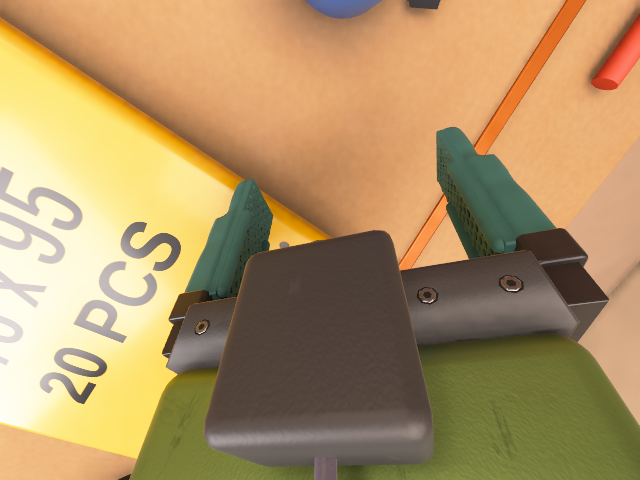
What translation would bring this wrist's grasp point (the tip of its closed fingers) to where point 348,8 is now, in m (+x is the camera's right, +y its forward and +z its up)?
(0.001, -0.015, 0.080)

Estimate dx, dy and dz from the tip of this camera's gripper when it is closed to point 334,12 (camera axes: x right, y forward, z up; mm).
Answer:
(-6, -3, 88)

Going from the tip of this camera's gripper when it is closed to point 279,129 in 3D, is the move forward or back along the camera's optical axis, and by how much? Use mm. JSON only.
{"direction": "forward", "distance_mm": 32}

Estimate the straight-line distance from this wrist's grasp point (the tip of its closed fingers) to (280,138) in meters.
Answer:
0.062

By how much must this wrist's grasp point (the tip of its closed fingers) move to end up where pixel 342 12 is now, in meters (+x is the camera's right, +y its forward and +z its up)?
(-0.002, -0.006, 0.086)

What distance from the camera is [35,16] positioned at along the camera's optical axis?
0.148 m

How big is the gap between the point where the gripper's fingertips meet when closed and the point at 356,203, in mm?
60

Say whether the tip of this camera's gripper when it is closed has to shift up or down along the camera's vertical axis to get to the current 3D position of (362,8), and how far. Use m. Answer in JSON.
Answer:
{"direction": "up", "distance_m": 0.082}

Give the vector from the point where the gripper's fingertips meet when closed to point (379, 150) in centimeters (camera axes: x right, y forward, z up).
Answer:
(2.9, 4.6, 3.0)

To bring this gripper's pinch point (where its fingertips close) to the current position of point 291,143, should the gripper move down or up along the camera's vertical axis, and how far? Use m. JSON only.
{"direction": "up", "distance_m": 0.031}

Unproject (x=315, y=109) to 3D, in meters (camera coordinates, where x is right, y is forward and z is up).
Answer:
(-0.003, 0.184, 0.085)

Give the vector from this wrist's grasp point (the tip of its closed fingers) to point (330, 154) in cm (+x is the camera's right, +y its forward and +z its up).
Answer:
(-0.6, 4.2, 2.6)

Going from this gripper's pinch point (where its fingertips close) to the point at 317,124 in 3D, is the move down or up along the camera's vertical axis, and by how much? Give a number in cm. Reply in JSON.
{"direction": "up", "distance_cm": 4.3}

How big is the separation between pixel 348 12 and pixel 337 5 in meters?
0.014

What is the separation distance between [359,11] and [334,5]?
18 millimetres

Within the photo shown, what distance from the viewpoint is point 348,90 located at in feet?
0.600

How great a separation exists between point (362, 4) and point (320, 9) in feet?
0.113

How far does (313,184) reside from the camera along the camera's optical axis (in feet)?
0.664

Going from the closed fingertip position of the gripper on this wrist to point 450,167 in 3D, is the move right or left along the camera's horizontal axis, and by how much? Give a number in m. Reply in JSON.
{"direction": "right", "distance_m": 0.039}

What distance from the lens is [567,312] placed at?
0.182 feet
